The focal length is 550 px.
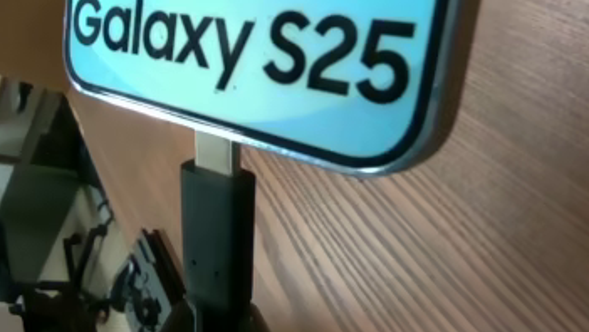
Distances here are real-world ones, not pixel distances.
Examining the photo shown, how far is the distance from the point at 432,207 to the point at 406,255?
0.107 feet

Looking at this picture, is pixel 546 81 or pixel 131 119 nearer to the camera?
pixel 546 81

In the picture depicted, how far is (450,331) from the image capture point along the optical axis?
12.10 inches

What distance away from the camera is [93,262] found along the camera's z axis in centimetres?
244.9

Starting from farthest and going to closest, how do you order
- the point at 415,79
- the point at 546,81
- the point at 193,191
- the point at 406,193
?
the point at 406,193
the point at 546,81
the point at 193,191
the point at 415,79

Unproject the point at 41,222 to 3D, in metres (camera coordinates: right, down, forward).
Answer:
(-1.256, 0.283, 2.577)

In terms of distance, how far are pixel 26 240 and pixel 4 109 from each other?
708mm

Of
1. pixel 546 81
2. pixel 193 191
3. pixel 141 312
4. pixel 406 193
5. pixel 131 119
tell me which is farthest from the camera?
pixel 131 119

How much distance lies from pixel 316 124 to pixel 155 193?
1.734 ft

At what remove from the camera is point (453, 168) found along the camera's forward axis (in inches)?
12.49

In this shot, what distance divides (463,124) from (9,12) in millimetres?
672

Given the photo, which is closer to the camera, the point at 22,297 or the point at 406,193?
the point at 406,193

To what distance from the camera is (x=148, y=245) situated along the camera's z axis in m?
0.527

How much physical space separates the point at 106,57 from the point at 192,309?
0.043m

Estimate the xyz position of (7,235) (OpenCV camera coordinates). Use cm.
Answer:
(-140.3, 34.6, 252.1)

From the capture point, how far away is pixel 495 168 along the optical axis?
0.300 metres

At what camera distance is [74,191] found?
102.09 inches

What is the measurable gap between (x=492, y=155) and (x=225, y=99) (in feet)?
0.837

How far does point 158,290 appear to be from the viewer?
0.479 metres

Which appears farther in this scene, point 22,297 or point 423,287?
point 22,297

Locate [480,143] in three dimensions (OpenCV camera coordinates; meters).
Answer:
(0.098, -0.013, 0.307)

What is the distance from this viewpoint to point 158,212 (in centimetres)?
55.9

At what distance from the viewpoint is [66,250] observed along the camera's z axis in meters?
2.562
